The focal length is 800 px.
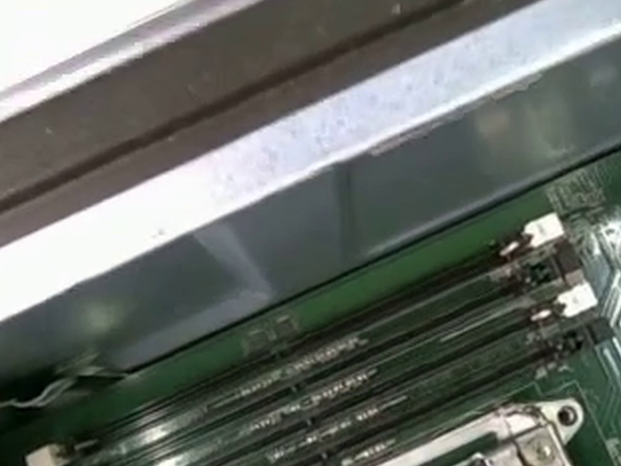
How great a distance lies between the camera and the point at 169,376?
0.226m

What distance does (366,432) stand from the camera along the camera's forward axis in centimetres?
21.9

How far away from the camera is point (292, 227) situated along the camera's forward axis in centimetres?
15.3

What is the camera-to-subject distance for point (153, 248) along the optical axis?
8.2cm

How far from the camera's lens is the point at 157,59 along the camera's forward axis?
8.4 cm

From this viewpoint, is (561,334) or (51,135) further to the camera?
(561,334)

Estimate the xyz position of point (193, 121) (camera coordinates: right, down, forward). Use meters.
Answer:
(-0.012, -0.011, 0.083)

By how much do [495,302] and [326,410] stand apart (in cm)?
5.6

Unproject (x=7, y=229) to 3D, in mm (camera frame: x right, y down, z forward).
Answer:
(-31, 0, 83)

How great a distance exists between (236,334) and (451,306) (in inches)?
2.42

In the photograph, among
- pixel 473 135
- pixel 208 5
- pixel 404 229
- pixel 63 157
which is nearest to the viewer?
pixel 63 157

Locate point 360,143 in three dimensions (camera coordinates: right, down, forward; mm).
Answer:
(5, -9, 83)

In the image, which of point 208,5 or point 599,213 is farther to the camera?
point 208,5

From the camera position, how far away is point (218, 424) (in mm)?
222

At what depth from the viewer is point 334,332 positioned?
0.224m

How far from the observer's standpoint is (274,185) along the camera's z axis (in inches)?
3.24

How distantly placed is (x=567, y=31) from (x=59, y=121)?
52 millimetres

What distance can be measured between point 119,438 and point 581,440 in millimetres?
131

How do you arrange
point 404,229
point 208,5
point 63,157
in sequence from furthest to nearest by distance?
point 208,5 → point 404,229 → point 63,157

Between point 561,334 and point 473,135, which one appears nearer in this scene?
point 473,135

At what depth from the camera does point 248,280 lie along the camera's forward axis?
7.38 inches

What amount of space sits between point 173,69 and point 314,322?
0.149 metres

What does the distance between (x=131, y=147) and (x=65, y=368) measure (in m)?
0.131
